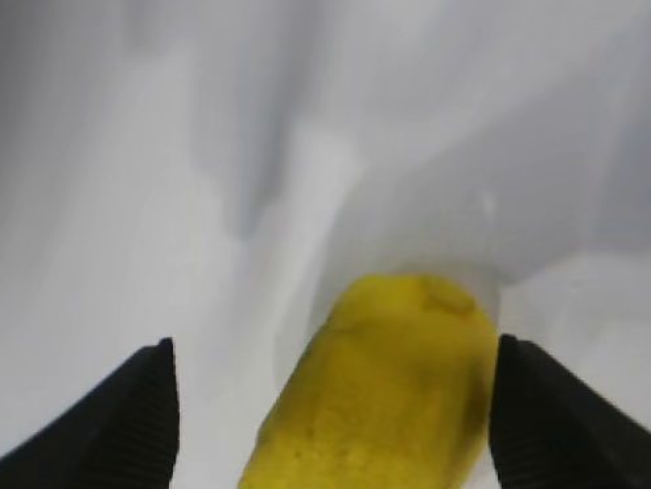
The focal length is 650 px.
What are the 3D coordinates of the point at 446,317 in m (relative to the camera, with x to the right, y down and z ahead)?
(0.025, 0.015, 0.135)

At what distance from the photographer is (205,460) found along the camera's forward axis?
179 mm

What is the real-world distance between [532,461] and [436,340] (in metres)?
0.034

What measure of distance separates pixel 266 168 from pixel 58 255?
0.066 metres

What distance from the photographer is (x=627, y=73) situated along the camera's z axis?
0.145 meters

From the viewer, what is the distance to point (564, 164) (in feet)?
0.492

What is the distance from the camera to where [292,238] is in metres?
0.168

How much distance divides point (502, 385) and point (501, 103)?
2.80 inches

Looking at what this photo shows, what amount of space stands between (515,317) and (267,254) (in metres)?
0.065

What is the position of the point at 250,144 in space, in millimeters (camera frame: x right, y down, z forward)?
(-20, -26, 169)

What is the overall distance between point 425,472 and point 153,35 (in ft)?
0.417

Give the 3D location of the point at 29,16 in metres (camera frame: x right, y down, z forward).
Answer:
(-0.080, -0.062, 0.179)

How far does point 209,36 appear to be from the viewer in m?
0.169

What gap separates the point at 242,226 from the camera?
17.1cm

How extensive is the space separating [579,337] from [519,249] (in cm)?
2.5

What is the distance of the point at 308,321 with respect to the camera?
0.169 m

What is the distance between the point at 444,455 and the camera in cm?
12.3

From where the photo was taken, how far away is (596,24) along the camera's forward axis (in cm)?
14.6
